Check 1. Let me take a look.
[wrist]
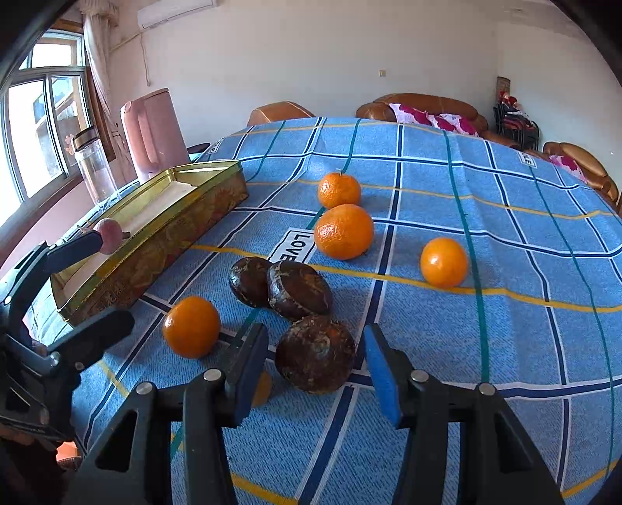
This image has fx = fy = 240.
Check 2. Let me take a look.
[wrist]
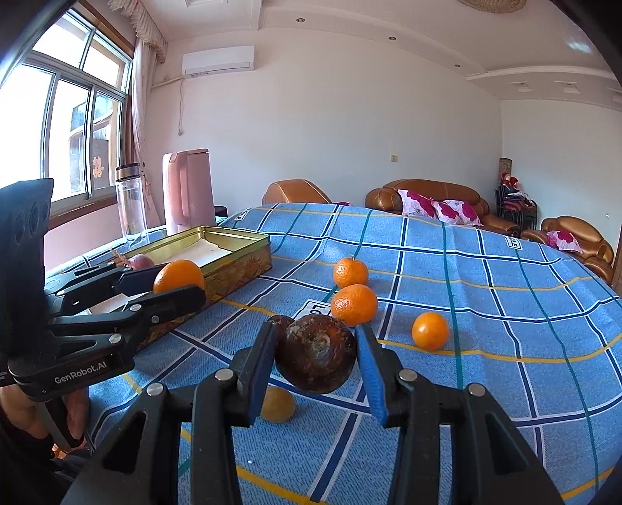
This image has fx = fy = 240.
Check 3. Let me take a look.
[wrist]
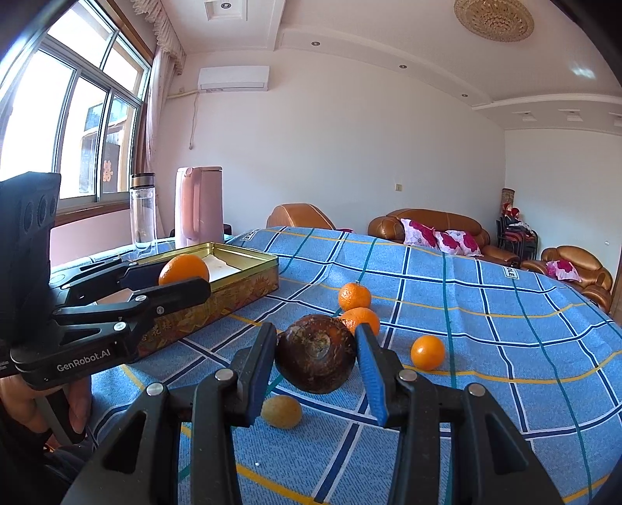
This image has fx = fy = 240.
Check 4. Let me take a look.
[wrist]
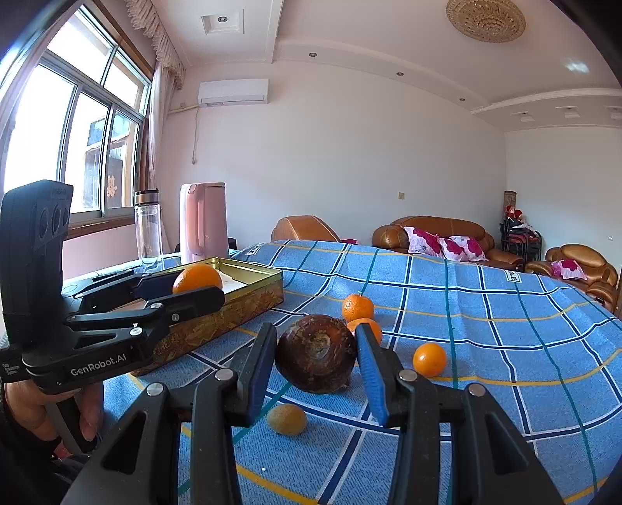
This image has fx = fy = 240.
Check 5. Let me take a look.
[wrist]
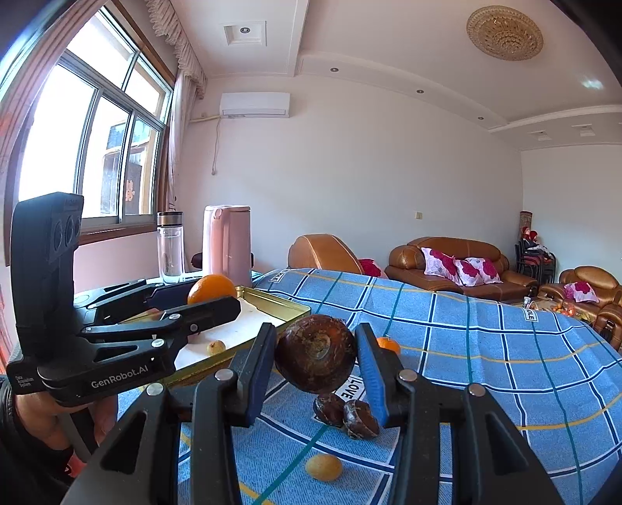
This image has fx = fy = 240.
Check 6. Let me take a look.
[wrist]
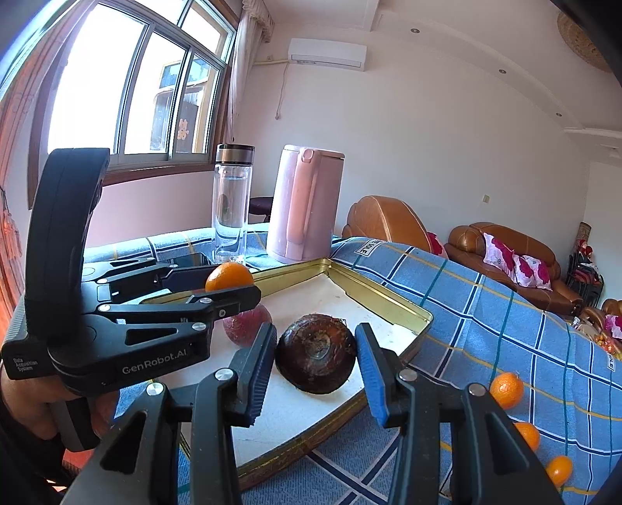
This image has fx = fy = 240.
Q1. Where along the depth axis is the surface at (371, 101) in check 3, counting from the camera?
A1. It's roughly 239.3 centimetres from the lens.

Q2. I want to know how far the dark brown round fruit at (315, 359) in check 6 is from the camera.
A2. The dark brown round fruit at (315, 359) in check 6 sits about 10.5 centimetres away.

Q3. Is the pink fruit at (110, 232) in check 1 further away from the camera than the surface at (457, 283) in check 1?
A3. yes

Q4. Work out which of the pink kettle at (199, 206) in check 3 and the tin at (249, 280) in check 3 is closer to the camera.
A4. Looks like the tin.

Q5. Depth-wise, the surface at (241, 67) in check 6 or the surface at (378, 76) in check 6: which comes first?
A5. Closer: the surface at (241, 67) in check 6

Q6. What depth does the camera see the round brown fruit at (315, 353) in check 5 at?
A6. I'd say 10.6 centimetres.

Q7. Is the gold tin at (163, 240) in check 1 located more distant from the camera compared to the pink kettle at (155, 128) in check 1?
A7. no

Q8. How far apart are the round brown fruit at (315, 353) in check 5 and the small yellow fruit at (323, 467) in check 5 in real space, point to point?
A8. Around 11.9 centimetres.

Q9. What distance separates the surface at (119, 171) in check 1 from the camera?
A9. 157.2 centimetres from the camera.

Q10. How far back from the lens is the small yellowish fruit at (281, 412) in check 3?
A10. About 13.8 centimetres.

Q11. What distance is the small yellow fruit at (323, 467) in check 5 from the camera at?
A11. About 13.6 centimetres.

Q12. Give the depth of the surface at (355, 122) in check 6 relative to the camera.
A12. The camera is 209.7 centimetres from the surface at (355, 122) in check 6.

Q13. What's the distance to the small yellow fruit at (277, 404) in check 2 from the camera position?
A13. Depth: 13.1 centimetres.

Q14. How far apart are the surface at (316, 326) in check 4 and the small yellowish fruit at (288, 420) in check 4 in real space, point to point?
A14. My estimate is 8.5 centimetres.

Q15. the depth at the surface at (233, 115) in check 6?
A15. Close to 182.3 centimetres.

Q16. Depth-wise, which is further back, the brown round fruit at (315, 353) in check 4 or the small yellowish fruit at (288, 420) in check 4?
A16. The small yellowish fruit is deeper.

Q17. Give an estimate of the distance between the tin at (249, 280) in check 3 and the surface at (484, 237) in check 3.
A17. About 365.7 centimetres.

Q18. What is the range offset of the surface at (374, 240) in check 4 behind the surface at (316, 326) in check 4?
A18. Around 272.3 centimetres, I think.

